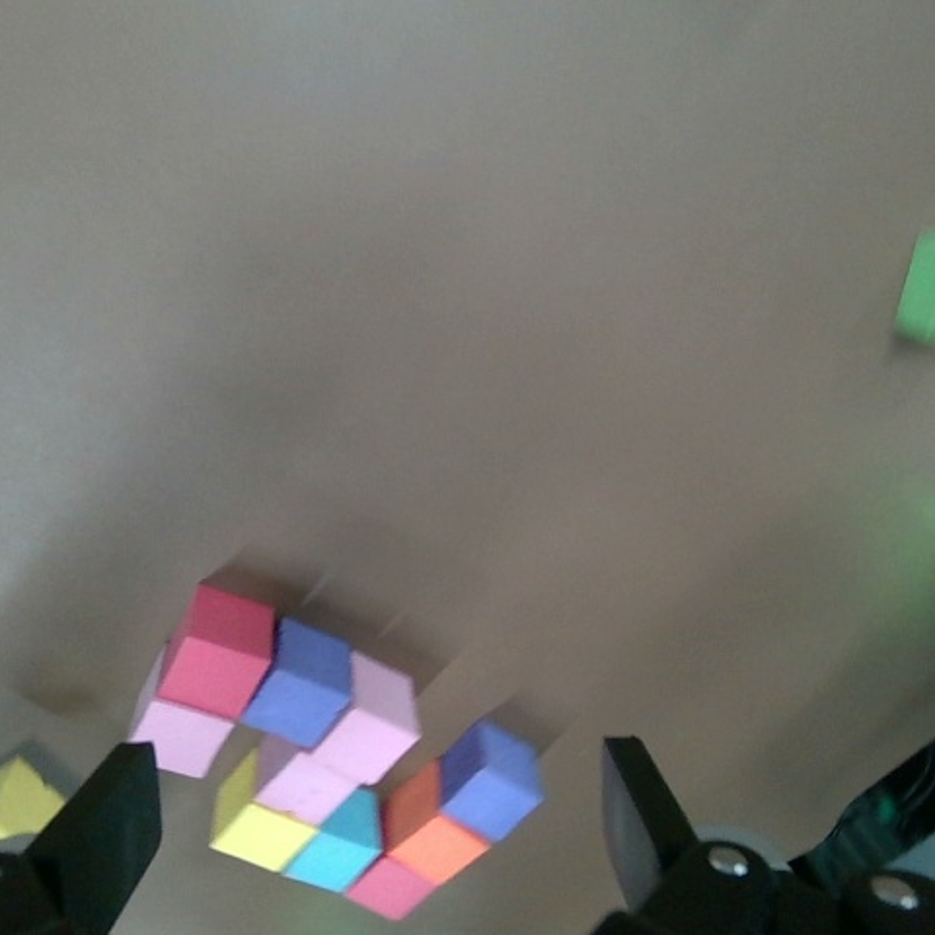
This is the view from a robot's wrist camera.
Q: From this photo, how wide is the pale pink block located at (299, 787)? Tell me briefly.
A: Roughly 71 mm.
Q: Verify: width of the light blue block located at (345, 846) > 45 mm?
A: yes
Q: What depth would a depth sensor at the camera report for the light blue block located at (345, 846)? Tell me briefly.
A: Its depth is about 616 mm.
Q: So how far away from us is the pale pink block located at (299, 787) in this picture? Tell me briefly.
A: Roughly 579 mm from the viewpoint.
